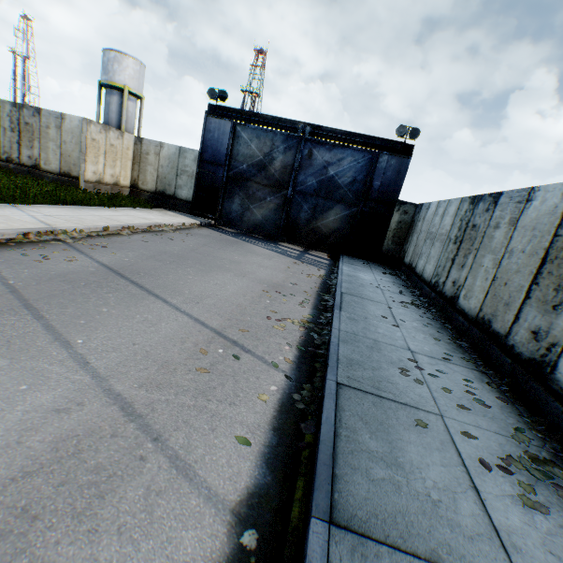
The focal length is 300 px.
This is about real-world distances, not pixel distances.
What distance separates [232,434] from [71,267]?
17.3 ft

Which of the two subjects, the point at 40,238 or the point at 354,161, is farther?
the point at 354,161

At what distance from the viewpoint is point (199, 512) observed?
86.5 inches

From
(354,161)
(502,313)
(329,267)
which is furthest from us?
(354,161)

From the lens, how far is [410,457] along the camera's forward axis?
2926mm

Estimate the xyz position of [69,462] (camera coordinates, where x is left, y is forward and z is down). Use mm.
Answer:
(1648, 2329, 1407)

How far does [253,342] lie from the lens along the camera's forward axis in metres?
4.87

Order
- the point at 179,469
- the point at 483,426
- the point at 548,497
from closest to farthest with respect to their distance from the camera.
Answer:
the point at 179,469
the point at 548,497
the point at 483,426

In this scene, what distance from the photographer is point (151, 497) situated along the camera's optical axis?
222 centimetres

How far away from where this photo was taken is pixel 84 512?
2031 mm

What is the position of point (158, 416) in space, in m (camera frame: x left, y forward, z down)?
(1.22, 2.96, 1.34)

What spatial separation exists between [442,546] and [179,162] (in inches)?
742

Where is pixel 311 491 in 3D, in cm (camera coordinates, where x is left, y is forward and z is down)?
(-25, 247, 174)

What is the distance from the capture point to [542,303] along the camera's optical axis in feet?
15.4

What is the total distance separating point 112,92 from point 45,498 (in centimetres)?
4051

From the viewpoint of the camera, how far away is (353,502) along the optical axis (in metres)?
2.33

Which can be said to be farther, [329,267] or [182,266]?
[329,267]

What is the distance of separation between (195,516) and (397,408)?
101 inches

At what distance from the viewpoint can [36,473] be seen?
2195mm

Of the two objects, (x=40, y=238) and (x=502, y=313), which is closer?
(x=502, y=313)

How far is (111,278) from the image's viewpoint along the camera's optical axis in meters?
6.11

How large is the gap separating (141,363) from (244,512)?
217 centimetres

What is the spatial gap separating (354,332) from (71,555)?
15.9 feet
